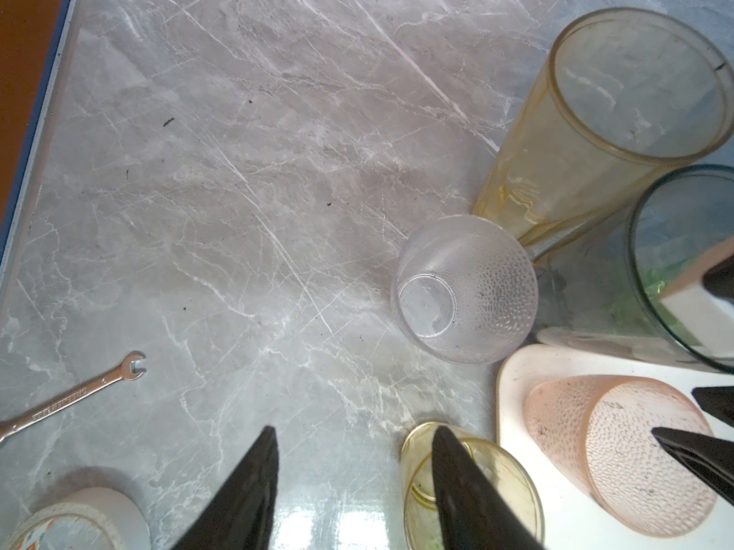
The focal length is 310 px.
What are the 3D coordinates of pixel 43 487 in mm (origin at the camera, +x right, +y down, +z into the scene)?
(-244, 151, 227)

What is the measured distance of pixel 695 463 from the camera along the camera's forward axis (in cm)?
16.1

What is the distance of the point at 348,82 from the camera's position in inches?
11.84

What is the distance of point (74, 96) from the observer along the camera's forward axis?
287mm

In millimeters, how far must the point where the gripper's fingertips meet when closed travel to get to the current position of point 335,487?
174

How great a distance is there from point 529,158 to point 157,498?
334 mm

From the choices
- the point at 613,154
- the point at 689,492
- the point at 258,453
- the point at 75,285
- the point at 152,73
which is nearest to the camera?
the point at 258,453

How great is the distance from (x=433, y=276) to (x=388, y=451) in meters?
0.135

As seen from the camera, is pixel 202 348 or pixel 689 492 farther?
pixel 202 348

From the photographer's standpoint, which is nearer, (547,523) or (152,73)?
(547,523)

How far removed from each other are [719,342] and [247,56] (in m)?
0.383

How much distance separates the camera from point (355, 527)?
0.232 meters

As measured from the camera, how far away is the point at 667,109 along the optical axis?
167 mm

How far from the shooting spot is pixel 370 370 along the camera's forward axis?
0.252 meters

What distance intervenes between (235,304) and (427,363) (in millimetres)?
167

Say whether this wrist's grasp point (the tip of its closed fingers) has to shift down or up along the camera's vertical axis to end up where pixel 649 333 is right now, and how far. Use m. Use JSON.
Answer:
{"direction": "up", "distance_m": 0.027}

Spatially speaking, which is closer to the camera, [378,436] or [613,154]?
[613,154]

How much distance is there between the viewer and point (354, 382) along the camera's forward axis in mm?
250

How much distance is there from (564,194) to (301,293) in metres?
0.194

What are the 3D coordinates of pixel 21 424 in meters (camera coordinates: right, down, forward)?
(-0.267, 0.108, 0.230)

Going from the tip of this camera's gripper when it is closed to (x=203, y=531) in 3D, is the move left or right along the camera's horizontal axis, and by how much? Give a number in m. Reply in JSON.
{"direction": "left", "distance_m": 0.027}

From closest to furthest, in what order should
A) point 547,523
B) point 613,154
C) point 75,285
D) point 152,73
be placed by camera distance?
point 613,154 < point 547,523 < point 75,285 < point 152,73

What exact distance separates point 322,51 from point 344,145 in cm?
10.2

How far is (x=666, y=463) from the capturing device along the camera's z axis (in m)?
0.192

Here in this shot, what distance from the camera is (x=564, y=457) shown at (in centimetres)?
18.4

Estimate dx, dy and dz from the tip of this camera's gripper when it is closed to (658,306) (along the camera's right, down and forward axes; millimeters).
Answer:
(118, -38, 30)

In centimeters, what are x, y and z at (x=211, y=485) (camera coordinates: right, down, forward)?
(-11.8, 14.9, 23.3)
